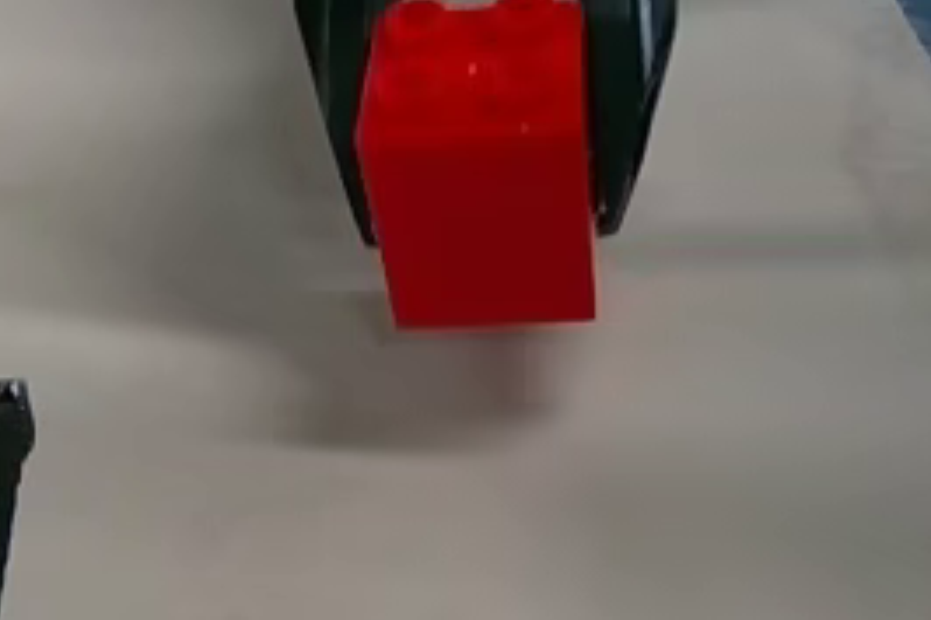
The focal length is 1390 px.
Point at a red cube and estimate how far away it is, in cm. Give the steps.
Location: (481, 155)
Edges: (466, 7), (482, 325)
Apparent span = sqrt((482 - 466)^2 + (325 - 7)^2) = 318 px
True span: about 4.5 cm
Depth = focal length * true span / apparent span = 1390 * 4.5 / 318 = 19.7 cm
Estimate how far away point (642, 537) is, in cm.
19.4
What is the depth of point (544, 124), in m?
0.182
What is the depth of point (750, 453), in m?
0.204
